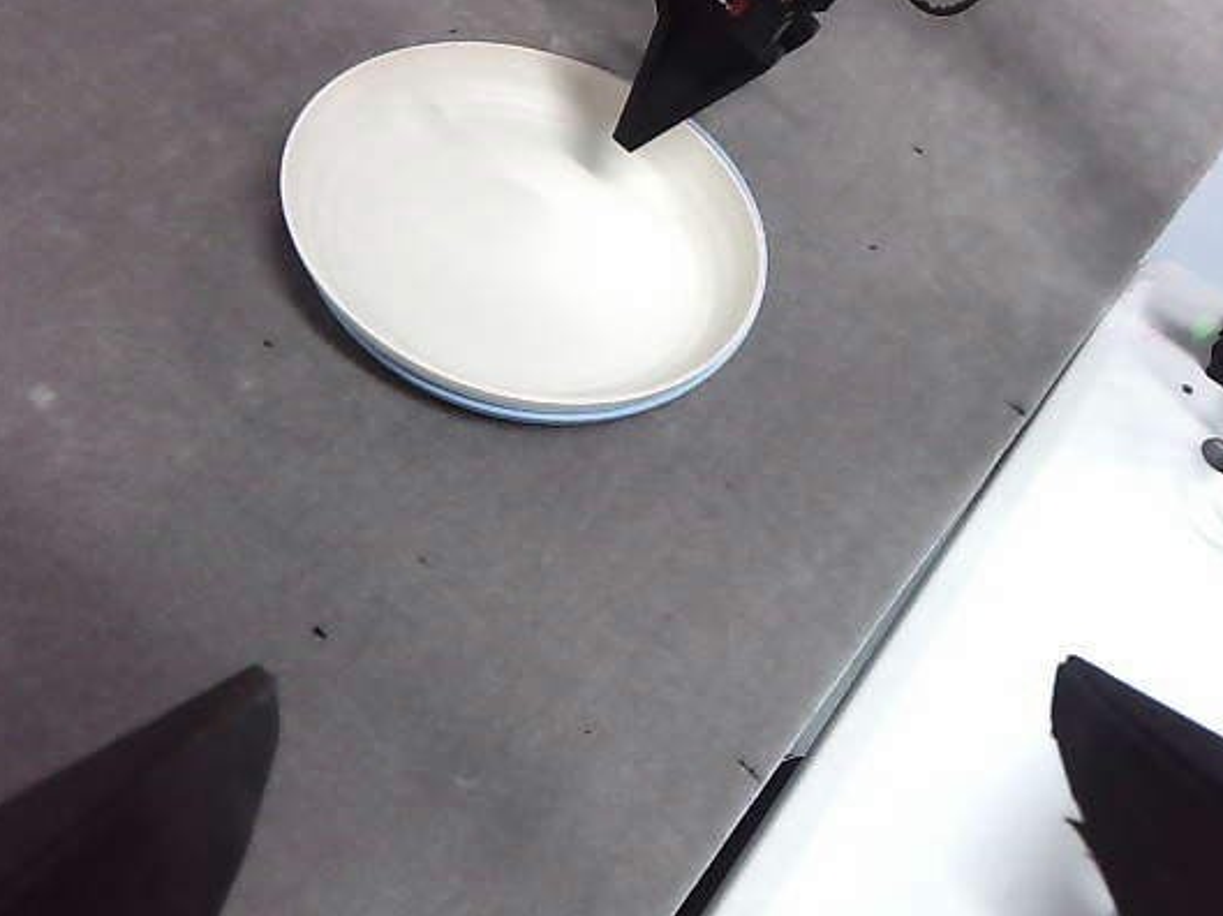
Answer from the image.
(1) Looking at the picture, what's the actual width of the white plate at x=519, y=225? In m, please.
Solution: Roughly 0.204 metres
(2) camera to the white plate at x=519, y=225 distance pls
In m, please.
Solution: Roughly 0.466 metres
